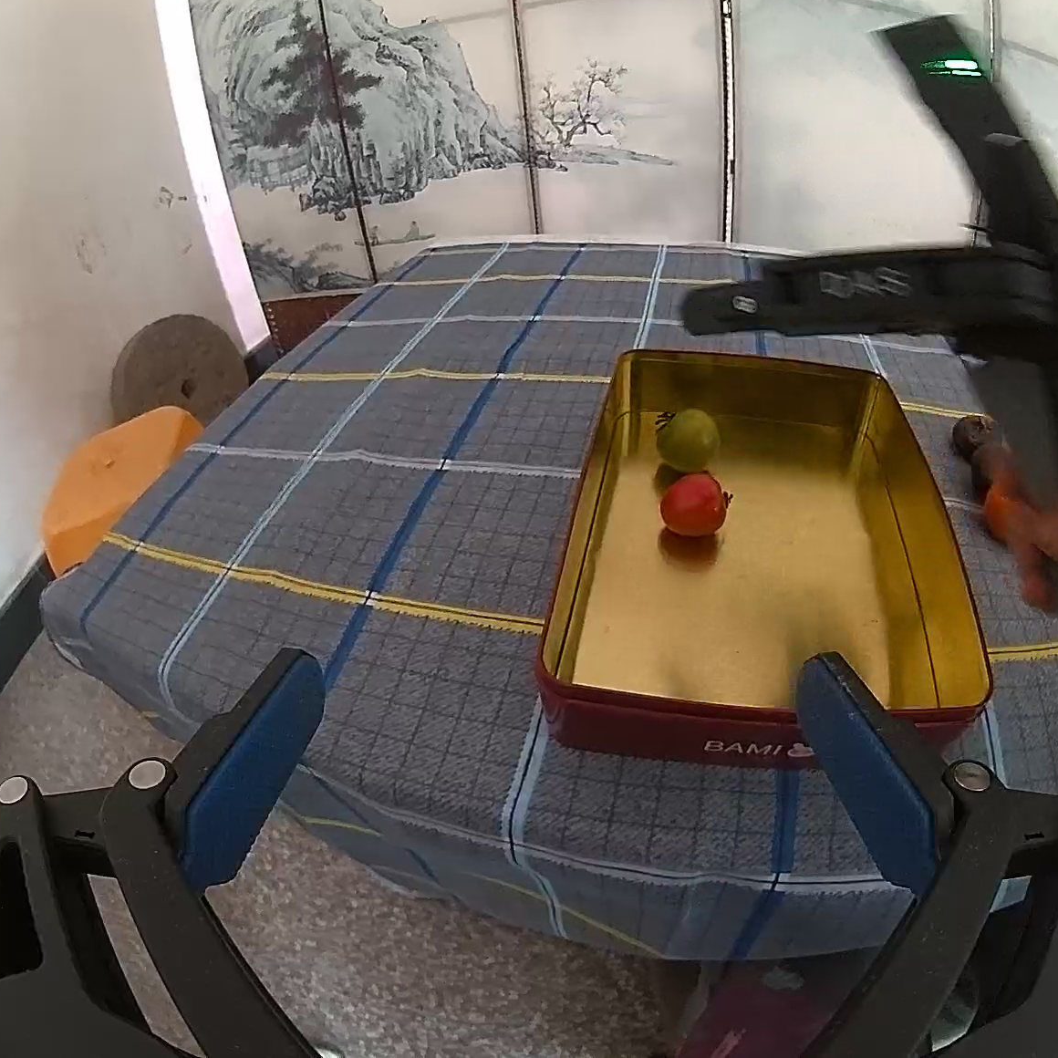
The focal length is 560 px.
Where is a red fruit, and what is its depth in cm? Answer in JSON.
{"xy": [693, 505], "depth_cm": 27.3}
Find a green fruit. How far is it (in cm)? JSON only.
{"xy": [689, 437], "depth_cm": 31.8}
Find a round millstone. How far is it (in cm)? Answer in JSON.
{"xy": [178, 368], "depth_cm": 131.4}
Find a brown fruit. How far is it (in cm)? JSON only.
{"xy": [971, 432], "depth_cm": 30.7}
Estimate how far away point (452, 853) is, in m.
0.209
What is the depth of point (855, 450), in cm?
33.1
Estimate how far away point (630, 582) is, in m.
0.270
